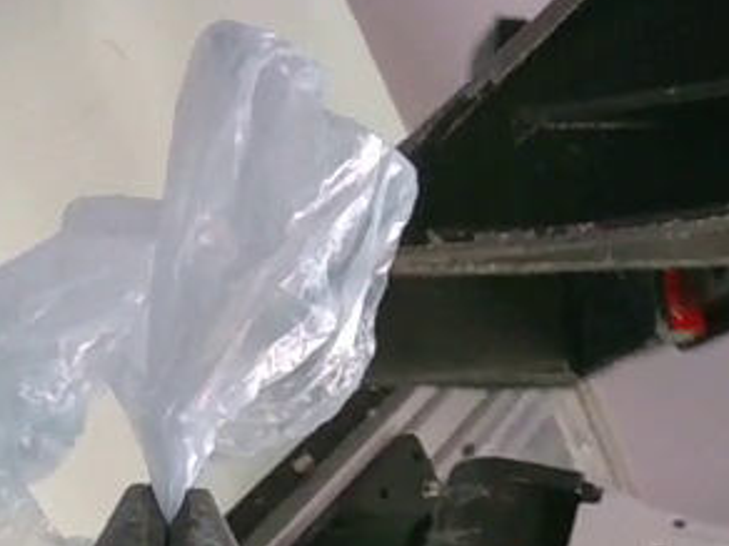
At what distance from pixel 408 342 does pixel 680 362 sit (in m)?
0.576

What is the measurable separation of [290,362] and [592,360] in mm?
152

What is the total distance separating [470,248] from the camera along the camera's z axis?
0.598 feet

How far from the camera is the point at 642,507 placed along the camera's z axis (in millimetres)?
507

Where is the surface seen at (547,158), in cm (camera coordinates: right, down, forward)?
(2.9, -1.8, 18.8)

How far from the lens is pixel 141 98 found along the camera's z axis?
1.846ft

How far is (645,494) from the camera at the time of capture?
2.829ft

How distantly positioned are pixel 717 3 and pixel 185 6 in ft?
1.471

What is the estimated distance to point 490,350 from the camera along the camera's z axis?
10.79 inches

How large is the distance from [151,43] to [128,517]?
486mm

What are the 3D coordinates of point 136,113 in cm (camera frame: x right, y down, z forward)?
(-12.0, -8.3, 55.8)

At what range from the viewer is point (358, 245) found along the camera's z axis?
0.498ft

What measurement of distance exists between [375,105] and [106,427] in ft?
1.039

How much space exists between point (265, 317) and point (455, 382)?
13.8cm

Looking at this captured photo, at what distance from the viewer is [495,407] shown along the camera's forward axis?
74.6cm

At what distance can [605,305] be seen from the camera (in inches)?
10.79

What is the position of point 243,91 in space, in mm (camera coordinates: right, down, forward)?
(-17, -25, 151)

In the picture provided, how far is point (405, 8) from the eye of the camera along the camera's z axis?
78.7 centimetres
